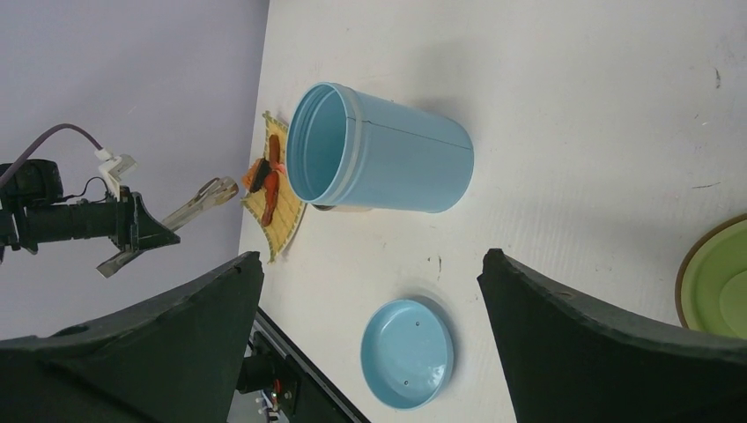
Prompt: Moving the green lid which way, left or right, would make it more off-centre in the picture?
A. left B. right
Response: B.

Prompt: If a tape measure were stretched from the green lid to the blue cylinder located at (388, 150), which way would it unroll in the image, left or right?
A. right B. left
Response: B.

Prompt: Scanning the photo from top to bottom, which of the blue cylinder located at (388, 150) or the green lid would you reach first?
A. the blue cylinder B. the green lid
Response: A.

